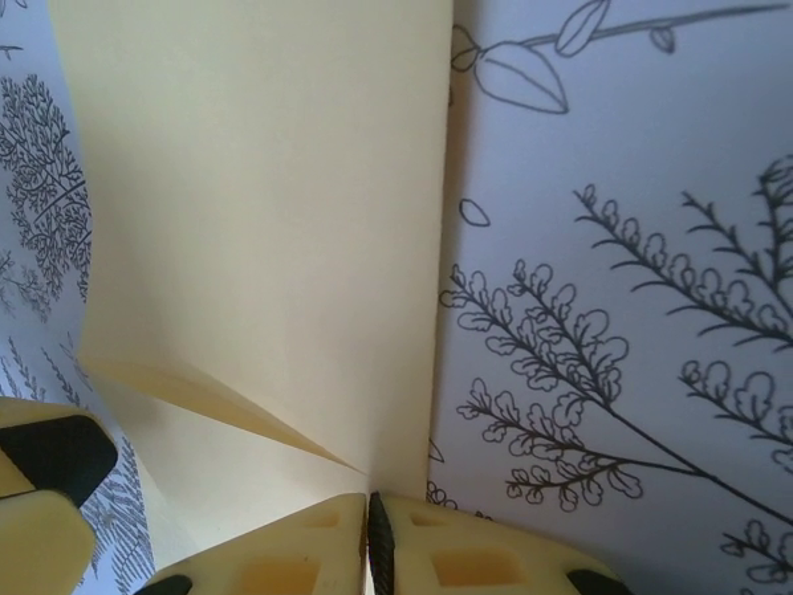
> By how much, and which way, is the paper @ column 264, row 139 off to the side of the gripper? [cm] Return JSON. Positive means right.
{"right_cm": -1.8}
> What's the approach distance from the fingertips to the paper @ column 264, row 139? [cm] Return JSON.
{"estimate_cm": 1.7}
